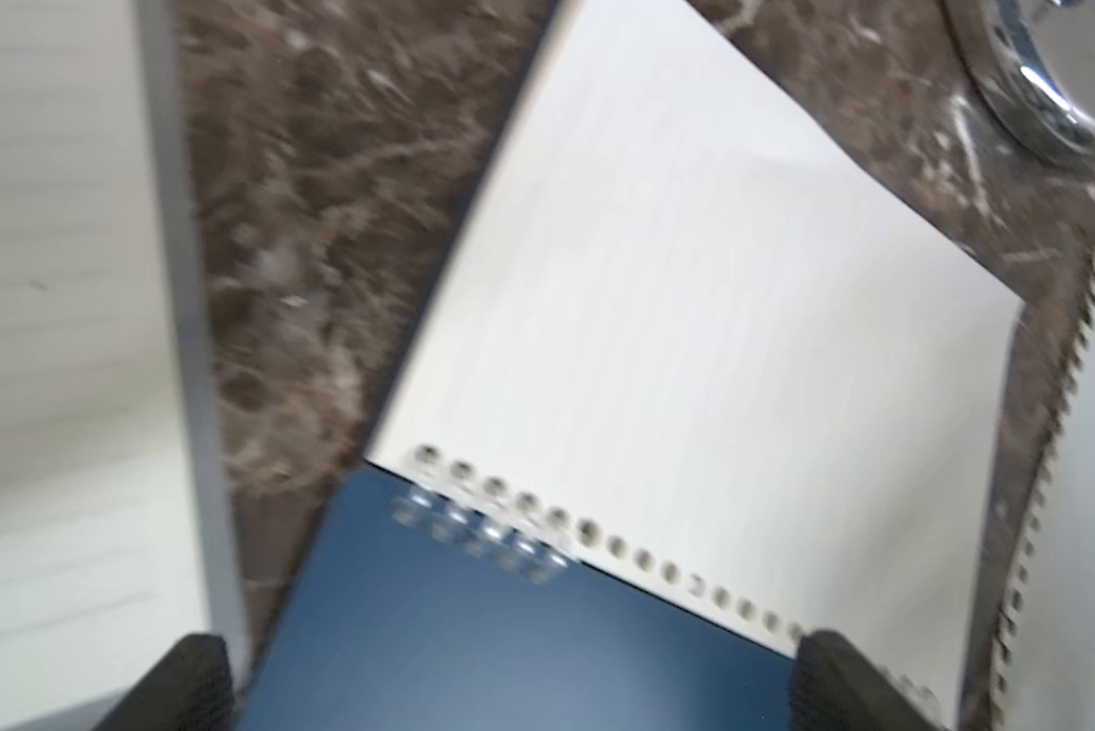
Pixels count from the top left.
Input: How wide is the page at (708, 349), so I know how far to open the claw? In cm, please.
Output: 15.2
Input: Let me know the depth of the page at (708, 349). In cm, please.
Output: 21.4
